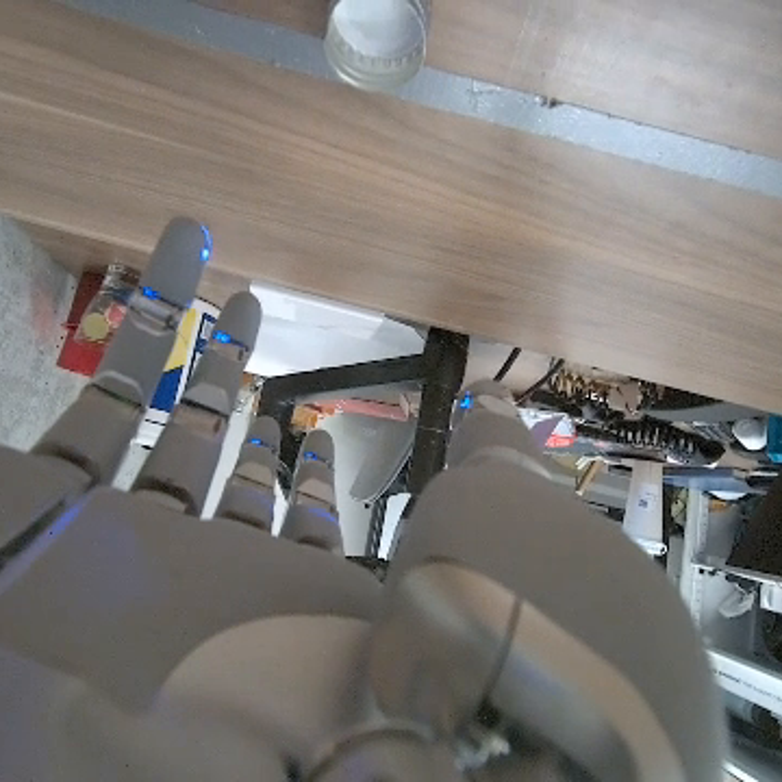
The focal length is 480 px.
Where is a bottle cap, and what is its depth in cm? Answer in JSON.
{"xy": [376, 35], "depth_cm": 17.6}
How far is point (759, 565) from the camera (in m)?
0.747
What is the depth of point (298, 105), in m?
0.226
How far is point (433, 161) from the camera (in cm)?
24.3
